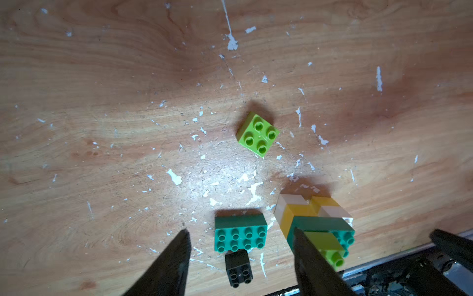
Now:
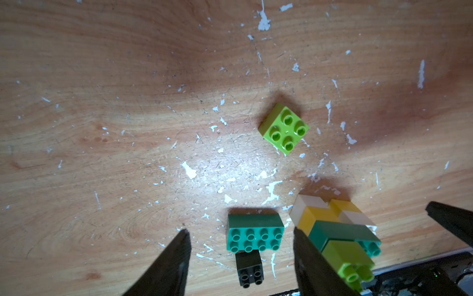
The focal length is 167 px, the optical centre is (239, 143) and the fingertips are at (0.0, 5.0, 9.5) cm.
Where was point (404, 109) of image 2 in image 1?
[368, 110]
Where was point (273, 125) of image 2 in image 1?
[246, 131]
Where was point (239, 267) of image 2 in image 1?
[228, 267]
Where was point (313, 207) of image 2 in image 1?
[293, 204]
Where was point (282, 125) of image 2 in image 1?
[254, 131]
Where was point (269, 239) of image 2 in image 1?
[254, 237]
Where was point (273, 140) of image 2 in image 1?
[247, 145]
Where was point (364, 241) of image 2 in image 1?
[339, 231]
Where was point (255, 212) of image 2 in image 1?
[240, 213]
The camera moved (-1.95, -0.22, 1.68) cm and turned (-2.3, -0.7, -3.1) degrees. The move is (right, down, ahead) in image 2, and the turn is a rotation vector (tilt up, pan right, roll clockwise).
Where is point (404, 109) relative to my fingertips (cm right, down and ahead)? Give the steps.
In image 1: (368, 110)
Lens distortion: small
Corrected for the turn = (368, 110) rotated by (2.3, 0.7, 3.1) degrees = (374, 110)
Shift in x = 374 - 404 = -30 px
Pixels from centre = 374 - 239 = 135 px
Depth = (focal length * move right - pixels from centre * move ahead) / shift = (167 * (-1.95) - 135 * 1.68) / (-30) = (-325.65 - 226.8) / (-30) = -552.45 / (-30) = 18.4 cm
Right of the camera ~ 18.4 cm
Down from the camera ~ -3.5 cm
Offset = (right, down, depth) - fingertips = (18.4, -3.5, 18.4) - (0.0, 5.0, 9.5) = (18.4, -8.5, 8.9) cm
If I closed now, would that point be between the fingertips? no
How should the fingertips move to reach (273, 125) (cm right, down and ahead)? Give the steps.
In image 1: (246, 131)
Lens distortion: small
Corrected for the turn = (246, 131) rotated by (2.3, 0.7, 3.1) degrees = (249, 125)
Shift in x = 249 - 273 = -24 px
Pixels from centre = 249 - 239 = 10 px
Depth = (focal length * move right - pixels from centre * move ahead) / shift = (167 * (-1.95) - 10 * 1.68) / (-24) = (-325.65 - 16.8) / (-24) = -342.45 / (-24) = 14.3 cm
Right of the camera = (x - centre x) * depth / focal length = (273 - 239) * 14.3 / 167 = 2.9 cm
Down from the camera = (y - centre y) * depth / focal length = (125 - 143) * 14.3 / 167 = -1.5 cm
Offset = (right, down, depth) - fingertips = (2.9, -1.5, 14.3) - (0.0, 5.0, 9.5) = (2.9, -6.5, 4.8) cm
If I closed now, would that point be between the fingertips? no
